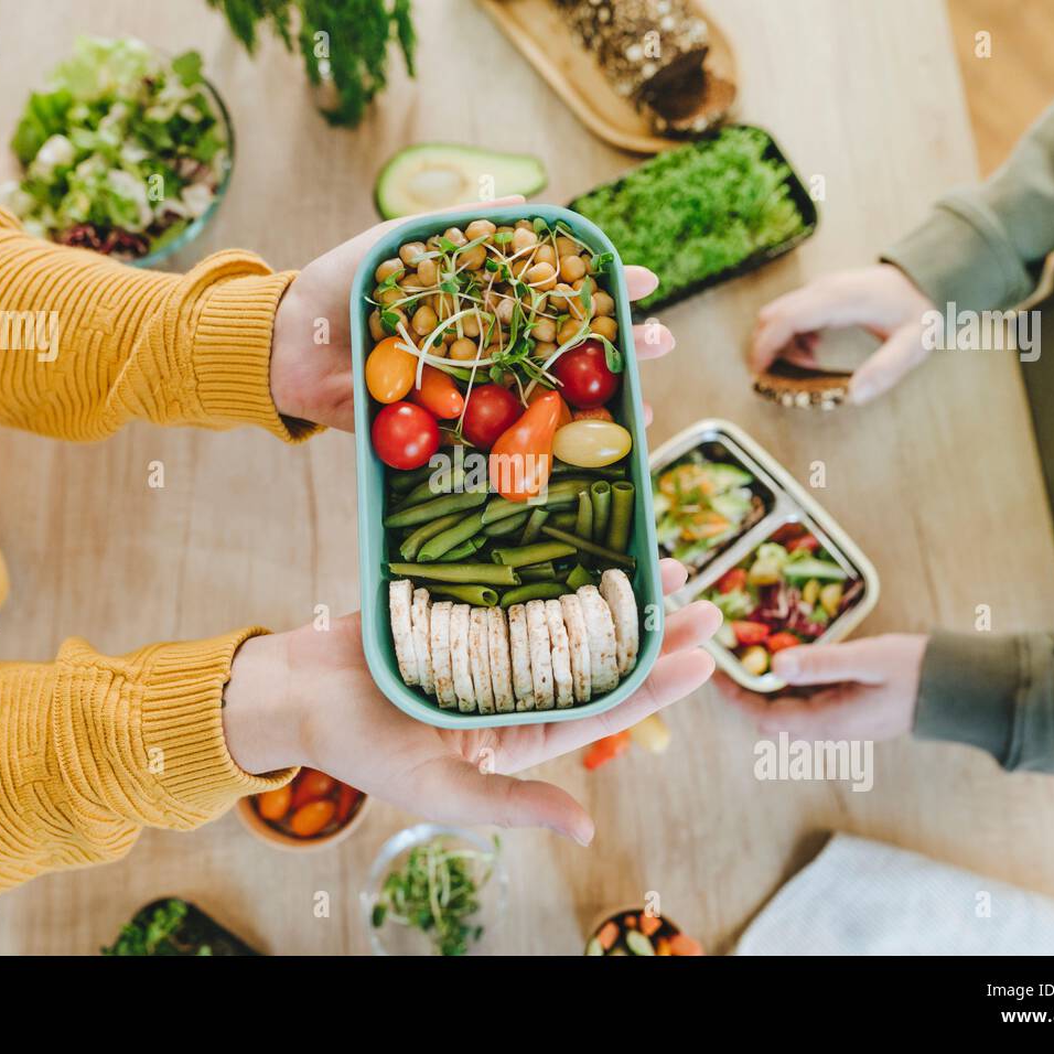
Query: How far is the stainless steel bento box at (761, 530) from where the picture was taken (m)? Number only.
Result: 0.599
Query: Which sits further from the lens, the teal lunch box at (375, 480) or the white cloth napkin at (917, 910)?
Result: white cloth napkin
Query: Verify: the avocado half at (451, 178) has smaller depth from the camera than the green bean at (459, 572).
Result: No
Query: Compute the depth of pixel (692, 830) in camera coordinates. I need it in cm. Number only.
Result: 59.5
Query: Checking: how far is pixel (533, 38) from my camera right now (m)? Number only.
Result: 0.659
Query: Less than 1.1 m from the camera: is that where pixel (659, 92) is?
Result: Yes
